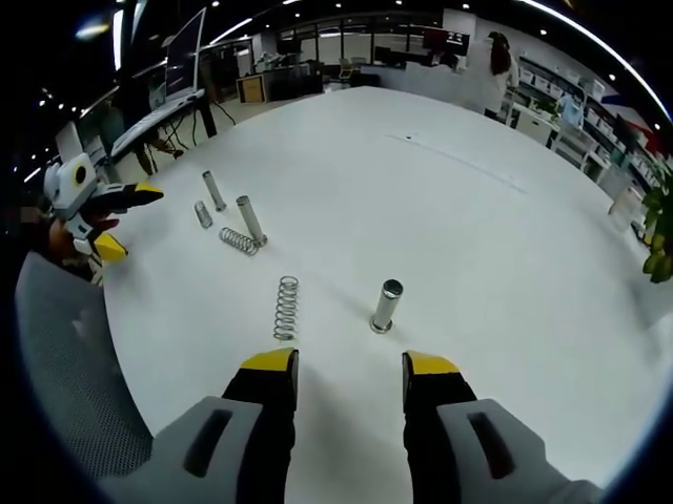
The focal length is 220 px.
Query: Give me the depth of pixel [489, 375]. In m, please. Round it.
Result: I'd say 0.13 meters.
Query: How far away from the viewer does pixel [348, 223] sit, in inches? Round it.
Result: It's roughly 9 inches from the lens.
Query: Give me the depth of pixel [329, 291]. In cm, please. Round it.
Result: The depth is 18 centimeters.
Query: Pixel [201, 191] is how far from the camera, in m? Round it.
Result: 0.29 meters, roughly.
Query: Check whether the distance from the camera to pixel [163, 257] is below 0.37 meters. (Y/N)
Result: Y
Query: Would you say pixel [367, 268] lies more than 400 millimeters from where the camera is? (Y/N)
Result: N
